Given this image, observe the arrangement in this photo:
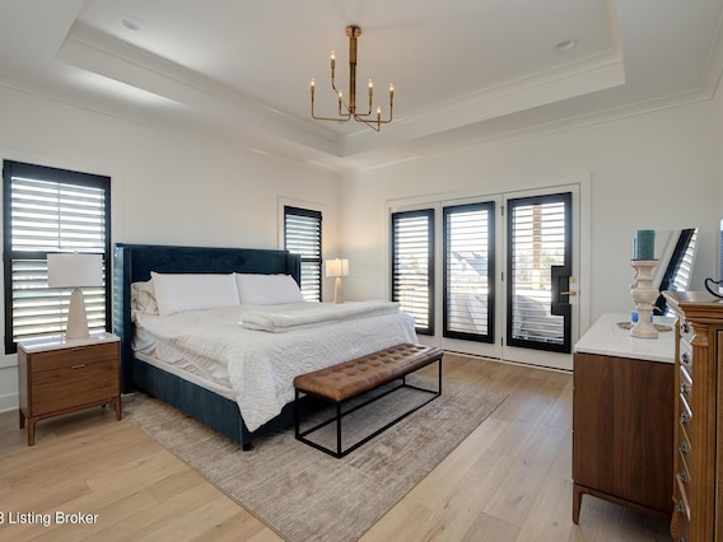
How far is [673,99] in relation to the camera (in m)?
3.35

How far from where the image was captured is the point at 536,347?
13.7 feet

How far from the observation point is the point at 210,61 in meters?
3.24

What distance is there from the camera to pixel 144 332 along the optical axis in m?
3.38

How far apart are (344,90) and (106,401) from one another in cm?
353

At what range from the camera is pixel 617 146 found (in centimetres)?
369

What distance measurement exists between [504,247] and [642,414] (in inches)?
118

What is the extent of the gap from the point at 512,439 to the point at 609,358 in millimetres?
1210

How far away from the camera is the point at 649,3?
2.18 meters

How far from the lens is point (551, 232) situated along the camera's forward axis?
13.4 ft

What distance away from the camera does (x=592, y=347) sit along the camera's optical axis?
1.72 meters

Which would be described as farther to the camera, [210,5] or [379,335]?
[379,335]

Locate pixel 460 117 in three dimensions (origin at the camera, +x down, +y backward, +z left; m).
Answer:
(-1.69, -4.00, -1.09)

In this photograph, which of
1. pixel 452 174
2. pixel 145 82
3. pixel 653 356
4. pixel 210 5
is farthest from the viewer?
pixel 452 174

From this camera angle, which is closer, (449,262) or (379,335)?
(379,335)

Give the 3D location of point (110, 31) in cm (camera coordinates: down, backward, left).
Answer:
(-185, -283, 194)

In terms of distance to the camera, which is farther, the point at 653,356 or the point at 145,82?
the point at 145,82

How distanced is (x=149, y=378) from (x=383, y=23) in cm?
354

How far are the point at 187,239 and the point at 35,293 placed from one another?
1.44 m

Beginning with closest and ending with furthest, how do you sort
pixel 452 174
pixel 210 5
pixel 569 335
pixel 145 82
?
pixel 210 5 < pixel 145 82 < pixel 569 335 < pixel 452 174

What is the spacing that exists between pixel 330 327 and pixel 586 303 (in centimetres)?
279

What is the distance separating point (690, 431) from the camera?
1.17m

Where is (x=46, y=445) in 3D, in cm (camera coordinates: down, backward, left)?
(120, -252, 216)
